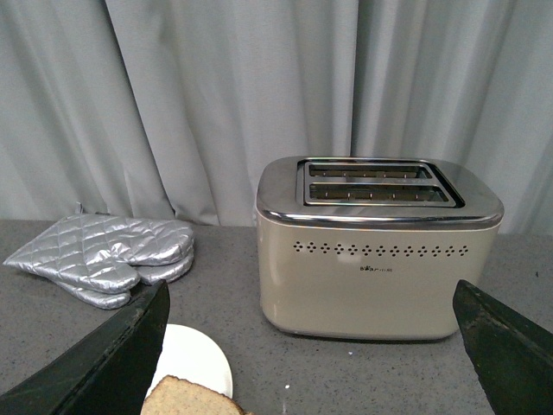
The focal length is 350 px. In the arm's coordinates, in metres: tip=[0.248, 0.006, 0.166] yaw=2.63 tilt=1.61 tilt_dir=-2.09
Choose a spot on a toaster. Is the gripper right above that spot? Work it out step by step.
Toaster: at (380, 303)
Where the gripper would land: below the image
Gap right in the image: about 0.097 m
Gap up in the image: about 0.198 m
Image right, in the arm's axes = (cos(yaw), sin(yaw)) = (cos(2.63), sin(2.63)) = (-0.872, 0.490)
Image up, in the arm's axes = (-sin(yaw), cos(yaw)) = (-0.490, -0.872)
Move = gap right * image right + gap up * image up = 0.097 * (-0.872, 0.490) + 0.198 * (-0.490, -0.872) = (-0.182, -0.125) m
Goal = tip + move = (0.248, 0.006) + (-0.182, -0.125) = (0.066, -0.119) m
Distance to move = sqrt((-0.182)^2 + (-0.125)^2) = 0.221 m
Lined up (within 0.02 m)? 0.221 >= 0.02, so no
